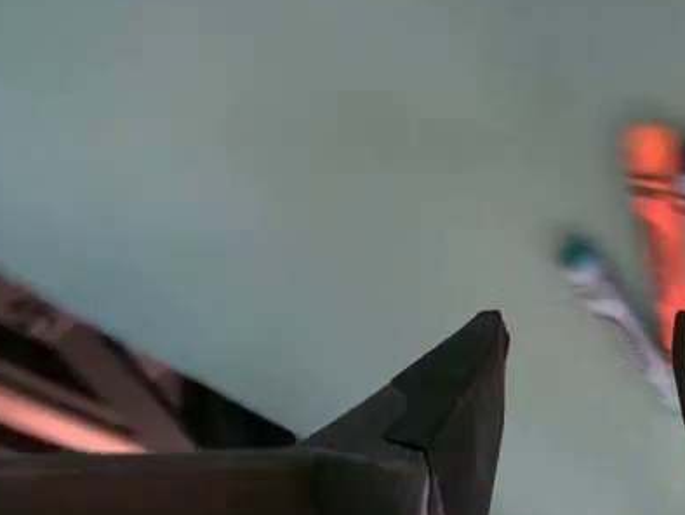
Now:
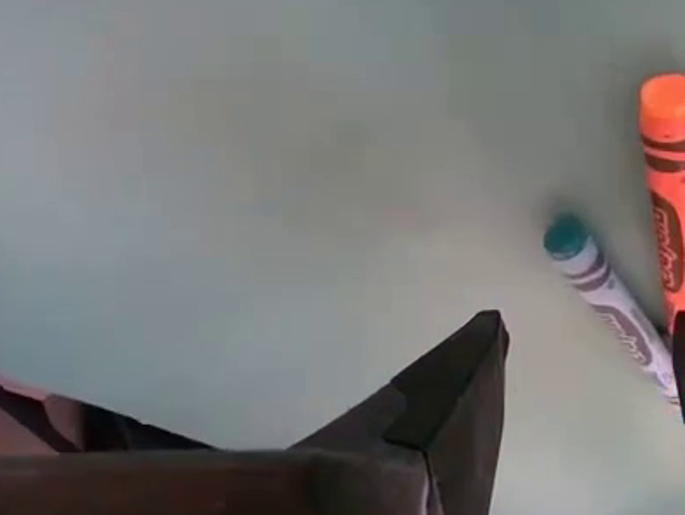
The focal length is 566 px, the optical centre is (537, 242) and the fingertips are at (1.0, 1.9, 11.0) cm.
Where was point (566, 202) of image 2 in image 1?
[573, 225]
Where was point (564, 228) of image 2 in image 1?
[571, 245]
